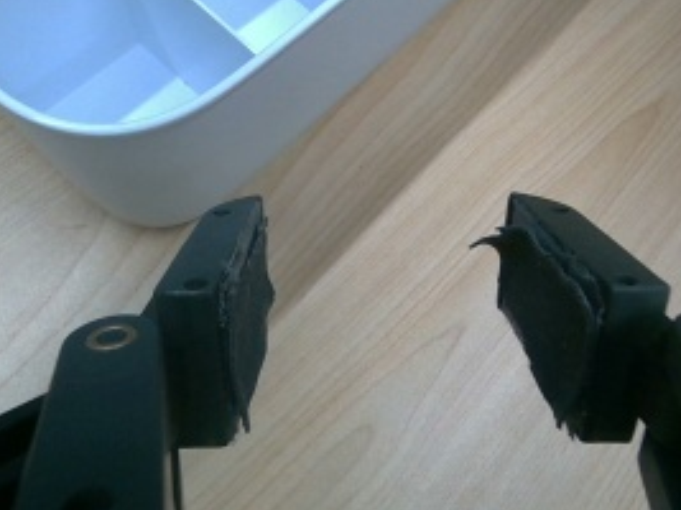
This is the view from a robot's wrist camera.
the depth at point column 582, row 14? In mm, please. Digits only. 256
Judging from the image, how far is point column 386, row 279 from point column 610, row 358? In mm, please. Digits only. 127
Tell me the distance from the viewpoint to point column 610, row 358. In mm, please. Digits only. 78
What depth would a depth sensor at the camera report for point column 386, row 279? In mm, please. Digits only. 204
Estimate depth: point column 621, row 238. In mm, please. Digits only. 222
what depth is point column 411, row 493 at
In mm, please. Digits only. 183
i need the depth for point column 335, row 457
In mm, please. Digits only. 183
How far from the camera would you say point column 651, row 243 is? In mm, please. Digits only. 223
